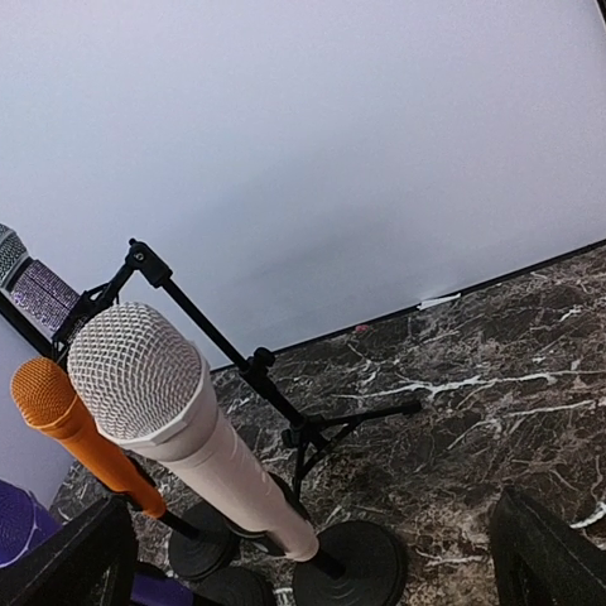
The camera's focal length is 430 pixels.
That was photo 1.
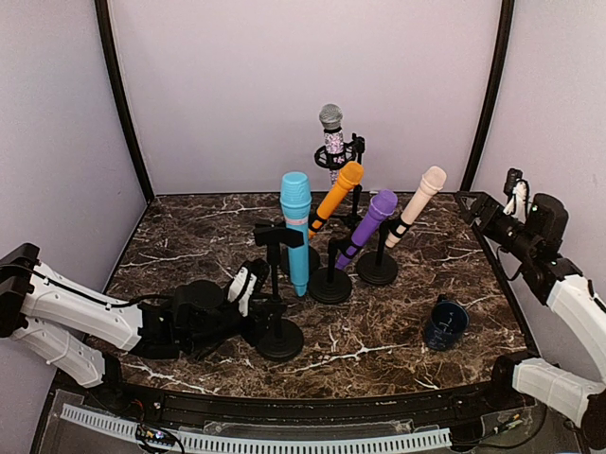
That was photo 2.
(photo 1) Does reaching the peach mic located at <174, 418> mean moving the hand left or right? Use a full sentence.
The peach mic located at <174, 418> is positioned to the gripper's left.
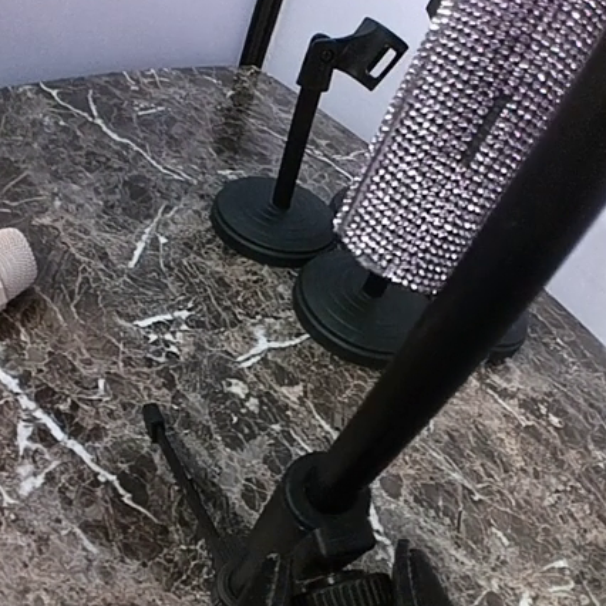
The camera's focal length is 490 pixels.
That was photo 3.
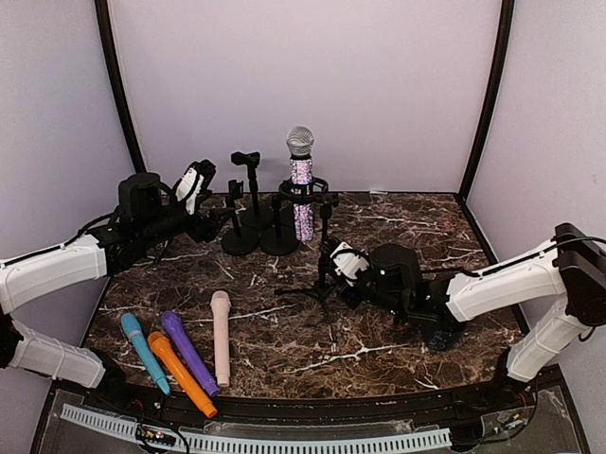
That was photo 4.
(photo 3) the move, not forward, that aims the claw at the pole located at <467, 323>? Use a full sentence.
Aiming the tool tip at the pole located at <467, 323> without moving forward requires 0.6 inches to the right and 2.5 inches up.
